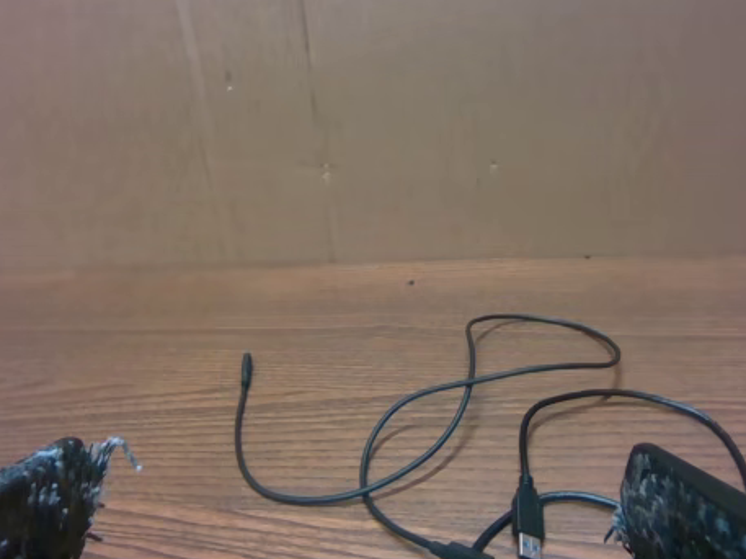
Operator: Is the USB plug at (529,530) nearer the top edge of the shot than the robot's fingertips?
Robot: No.
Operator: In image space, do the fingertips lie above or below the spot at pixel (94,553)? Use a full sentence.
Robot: In the image, the fingertips are above the spot at pixel (94,553).
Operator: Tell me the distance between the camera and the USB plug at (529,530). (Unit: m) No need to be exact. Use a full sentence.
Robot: Seen from the camera, the USB plug at (529,530) lies at a depth of 0.28 m.
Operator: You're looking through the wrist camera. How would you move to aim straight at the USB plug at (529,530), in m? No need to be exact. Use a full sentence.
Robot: Aiming the tool tip at the USB plug at (529,530) without moving forward requires 0.09 m right and 0.17 m down.
